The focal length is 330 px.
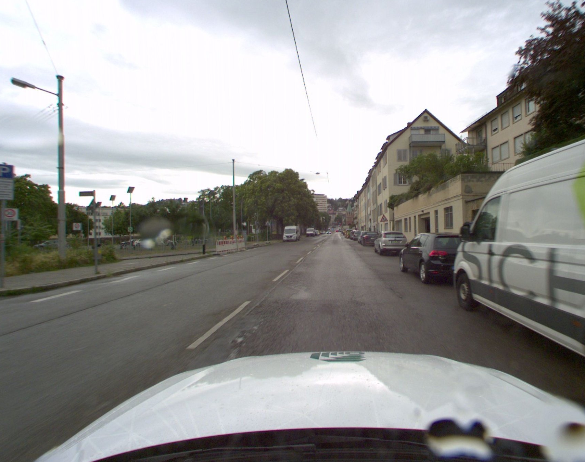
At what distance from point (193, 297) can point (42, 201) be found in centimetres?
8508

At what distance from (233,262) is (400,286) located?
10.2 meters

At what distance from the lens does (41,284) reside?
11216mm

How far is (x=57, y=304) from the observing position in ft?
27.1

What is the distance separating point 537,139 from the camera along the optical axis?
11.9m

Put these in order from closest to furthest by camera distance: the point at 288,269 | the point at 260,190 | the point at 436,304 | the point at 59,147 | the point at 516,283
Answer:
the point at 516,283 < the point at 436,304 < the point at 288,269 < the point at 59,147 < the point at 260,190

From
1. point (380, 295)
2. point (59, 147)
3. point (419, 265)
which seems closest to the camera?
point (380, 295)

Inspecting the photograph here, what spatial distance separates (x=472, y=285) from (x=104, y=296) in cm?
885

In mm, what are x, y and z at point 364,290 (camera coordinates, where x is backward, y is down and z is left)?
(-8021, 1451, -1812)

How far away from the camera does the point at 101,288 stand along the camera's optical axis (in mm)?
10623

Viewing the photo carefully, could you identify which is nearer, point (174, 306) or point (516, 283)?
point (516, 283)

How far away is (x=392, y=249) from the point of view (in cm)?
2010

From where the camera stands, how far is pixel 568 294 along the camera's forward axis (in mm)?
3131

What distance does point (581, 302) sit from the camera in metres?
2.96

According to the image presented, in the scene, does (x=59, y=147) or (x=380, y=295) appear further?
(x=59, y=147)

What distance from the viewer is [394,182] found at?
44.4m

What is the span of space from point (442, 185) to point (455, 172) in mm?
2588

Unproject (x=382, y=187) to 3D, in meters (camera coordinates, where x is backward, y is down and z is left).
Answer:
(-48.26, -6.40, -13.70)

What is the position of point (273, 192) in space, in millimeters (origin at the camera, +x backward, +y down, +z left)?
(-55855, -6375, 2827)

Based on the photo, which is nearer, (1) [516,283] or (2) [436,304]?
(1) [516,283]

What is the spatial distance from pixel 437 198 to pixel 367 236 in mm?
9145

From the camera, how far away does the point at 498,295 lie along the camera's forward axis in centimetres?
460

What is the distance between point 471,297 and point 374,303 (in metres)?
1.88
